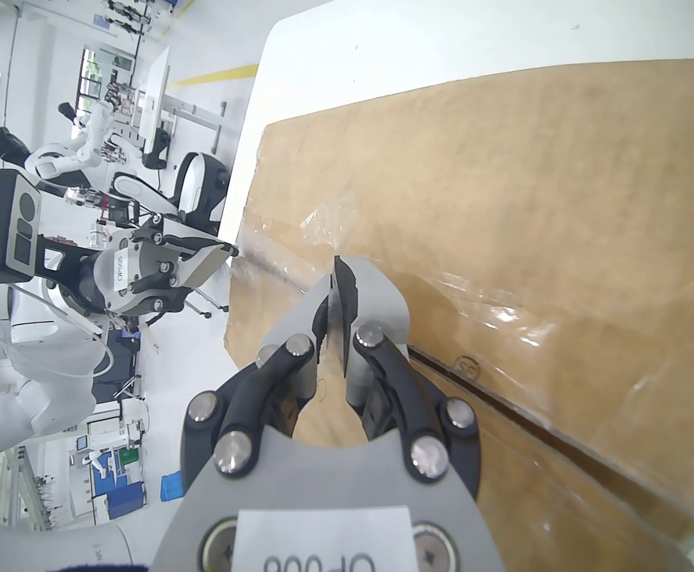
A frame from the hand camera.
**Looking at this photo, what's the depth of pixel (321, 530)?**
4.4 cm

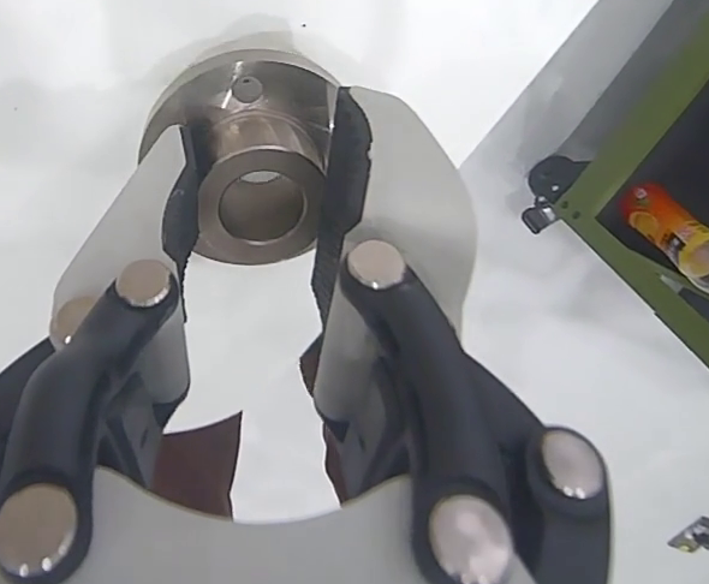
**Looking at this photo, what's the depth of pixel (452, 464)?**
7.2 cm

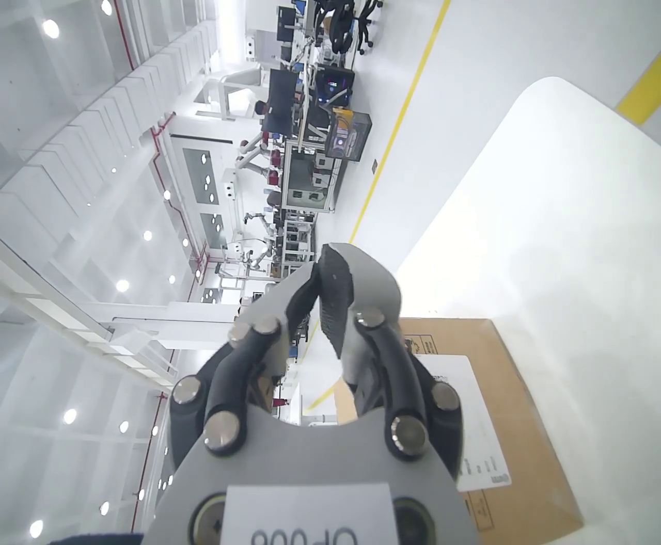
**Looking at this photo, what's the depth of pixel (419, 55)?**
172.7 cm

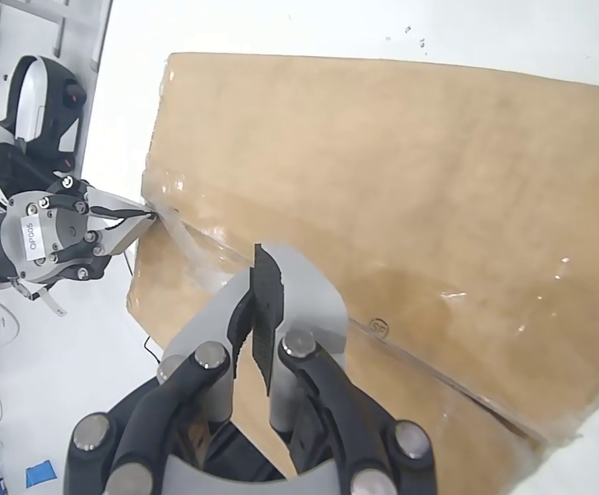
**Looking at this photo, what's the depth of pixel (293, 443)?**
8.9 cm

